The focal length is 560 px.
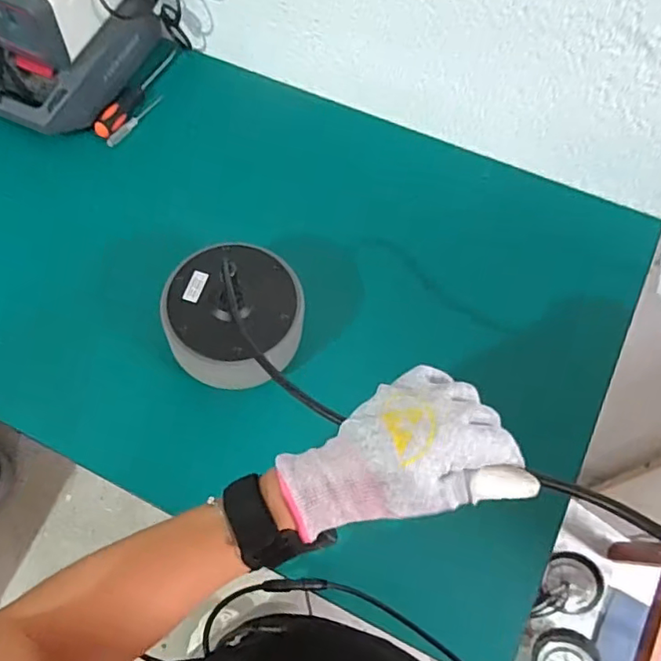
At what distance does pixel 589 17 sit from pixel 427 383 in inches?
19.12

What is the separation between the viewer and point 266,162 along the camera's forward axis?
32.73 inches

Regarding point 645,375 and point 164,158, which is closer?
point 164,158

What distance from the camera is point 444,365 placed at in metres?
0.674

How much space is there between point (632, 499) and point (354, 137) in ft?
3.048

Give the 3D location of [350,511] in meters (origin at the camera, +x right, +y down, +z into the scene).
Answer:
(0.009, 0.105, 0.311)

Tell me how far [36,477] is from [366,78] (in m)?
1.072

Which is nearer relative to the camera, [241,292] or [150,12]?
[241,292]

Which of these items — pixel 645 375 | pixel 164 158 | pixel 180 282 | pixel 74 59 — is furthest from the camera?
pixel 645 375

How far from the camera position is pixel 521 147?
802 millimetres

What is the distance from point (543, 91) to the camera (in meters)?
0.727

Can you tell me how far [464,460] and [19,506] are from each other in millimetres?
1230

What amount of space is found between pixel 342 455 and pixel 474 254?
0.511 m

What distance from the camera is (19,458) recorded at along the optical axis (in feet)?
4.017

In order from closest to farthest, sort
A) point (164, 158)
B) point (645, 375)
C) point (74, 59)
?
point (74, 59) → point (164, 158) → point (645, 375)

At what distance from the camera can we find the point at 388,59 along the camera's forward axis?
30.29 inches

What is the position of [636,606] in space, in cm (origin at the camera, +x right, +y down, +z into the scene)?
(65.7, 61.9, 126.4)

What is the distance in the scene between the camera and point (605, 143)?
2.459ft

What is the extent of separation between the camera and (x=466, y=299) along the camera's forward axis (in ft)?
2.386

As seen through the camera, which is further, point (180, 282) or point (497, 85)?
point (497, 85)

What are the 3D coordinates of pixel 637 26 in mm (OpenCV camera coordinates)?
(286, -284, 640)

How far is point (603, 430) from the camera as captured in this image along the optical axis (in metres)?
1.224

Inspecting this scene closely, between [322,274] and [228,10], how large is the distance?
39.7cm
